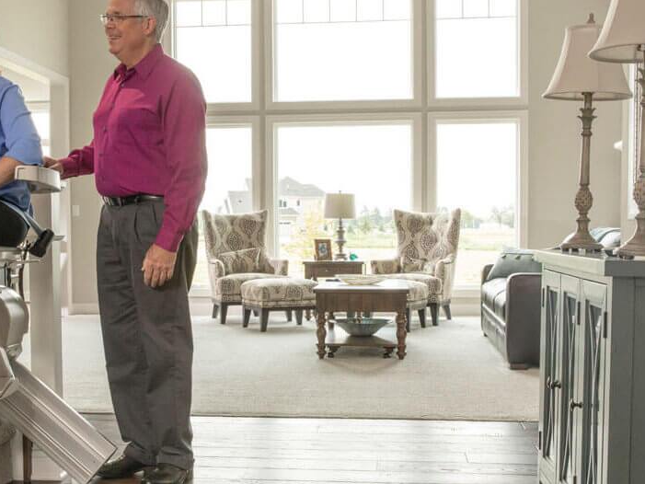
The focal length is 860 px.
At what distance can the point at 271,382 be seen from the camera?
485 cm

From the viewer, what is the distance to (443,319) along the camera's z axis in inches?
327

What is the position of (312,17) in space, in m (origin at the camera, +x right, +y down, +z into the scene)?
(-0.11, -2.36, 9.06)

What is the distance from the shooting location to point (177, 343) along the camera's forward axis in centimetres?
281

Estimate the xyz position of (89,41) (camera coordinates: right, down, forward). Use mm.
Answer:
(-2476, -2129, 9039)

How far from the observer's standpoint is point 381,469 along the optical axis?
10.1ft

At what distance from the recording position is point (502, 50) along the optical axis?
8.90 metres

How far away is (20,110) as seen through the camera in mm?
2458

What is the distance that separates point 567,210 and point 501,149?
2.96ft

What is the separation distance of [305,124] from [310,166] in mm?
437

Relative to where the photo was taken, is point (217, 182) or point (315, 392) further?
point (217, 182)

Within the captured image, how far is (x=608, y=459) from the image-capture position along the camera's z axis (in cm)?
199

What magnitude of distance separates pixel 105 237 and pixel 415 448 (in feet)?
4.88

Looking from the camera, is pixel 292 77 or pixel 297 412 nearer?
pixel 297 412

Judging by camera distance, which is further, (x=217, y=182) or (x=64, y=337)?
(x=217, y=182)

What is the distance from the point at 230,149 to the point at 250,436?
5829 millimetres

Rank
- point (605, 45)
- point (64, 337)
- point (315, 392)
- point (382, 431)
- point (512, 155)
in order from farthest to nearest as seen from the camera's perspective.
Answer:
point (512, 155)
point (64, 337)
point (315, 392)
point (382, 431)
point (605, 45)

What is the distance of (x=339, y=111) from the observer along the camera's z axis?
8.98m

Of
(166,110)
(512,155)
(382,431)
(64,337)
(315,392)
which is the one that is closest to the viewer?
(166,110)

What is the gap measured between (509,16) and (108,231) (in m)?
6.98

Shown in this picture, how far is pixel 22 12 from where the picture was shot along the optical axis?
7.84 m

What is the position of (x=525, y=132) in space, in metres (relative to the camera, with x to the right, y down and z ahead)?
(2.04, -1.11, 8.77)

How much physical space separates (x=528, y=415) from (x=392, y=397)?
2.33ft
